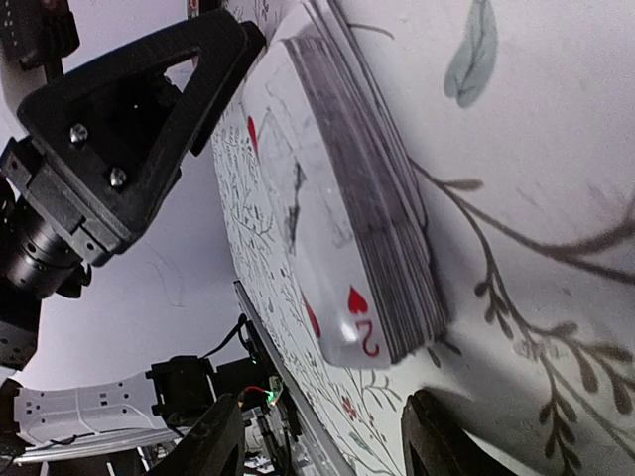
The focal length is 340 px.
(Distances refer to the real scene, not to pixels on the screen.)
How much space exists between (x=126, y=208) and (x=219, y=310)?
0.53 meters

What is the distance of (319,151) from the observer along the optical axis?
7.4cm

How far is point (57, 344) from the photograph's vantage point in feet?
1.58

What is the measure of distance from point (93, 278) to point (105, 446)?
372 millimetres

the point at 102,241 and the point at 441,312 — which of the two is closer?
the point at 441,312

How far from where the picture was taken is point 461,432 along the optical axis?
66mm

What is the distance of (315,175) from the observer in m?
0.08

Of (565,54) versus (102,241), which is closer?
(565,54)

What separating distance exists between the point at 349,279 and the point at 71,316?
0.63 meters

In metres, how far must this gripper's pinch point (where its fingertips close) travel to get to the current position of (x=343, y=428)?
0.10

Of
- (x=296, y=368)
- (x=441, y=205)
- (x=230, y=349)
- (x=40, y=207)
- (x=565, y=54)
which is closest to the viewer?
(x=565, y=54)

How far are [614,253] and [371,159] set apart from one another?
54 mm

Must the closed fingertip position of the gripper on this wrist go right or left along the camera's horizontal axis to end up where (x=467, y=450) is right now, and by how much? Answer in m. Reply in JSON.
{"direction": "right", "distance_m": 0.031}

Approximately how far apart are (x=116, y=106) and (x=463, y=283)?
0.528 feet

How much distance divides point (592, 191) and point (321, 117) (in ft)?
0.19

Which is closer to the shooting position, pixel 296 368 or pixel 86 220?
pixel 86 220

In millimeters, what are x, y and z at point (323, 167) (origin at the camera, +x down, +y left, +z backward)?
(-15, -1, -74)

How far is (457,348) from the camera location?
0.07 metres

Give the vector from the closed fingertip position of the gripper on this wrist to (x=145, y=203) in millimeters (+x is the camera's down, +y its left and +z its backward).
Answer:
(-63, 60, -10)

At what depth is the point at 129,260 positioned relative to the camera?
1.678 ft

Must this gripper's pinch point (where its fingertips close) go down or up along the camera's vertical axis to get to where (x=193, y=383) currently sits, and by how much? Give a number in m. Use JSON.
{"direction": "down", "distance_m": 0.121}

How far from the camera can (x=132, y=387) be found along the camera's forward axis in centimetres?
32.9

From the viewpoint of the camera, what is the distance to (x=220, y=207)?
54.9 centimetres

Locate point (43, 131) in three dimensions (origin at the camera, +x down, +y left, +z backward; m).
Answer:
(-0.034, 0.091, -0.082)

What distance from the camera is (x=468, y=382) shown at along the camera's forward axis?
7.0 centimetres

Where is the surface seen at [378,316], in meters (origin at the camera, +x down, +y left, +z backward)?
(0.017, -0.012, -0.069)

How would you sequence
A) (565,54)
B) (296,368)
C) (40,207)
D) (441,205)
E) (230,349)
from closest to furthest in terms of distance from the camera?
(565,54)
(441,205)
(40,207)
(296,368)
(230,349)
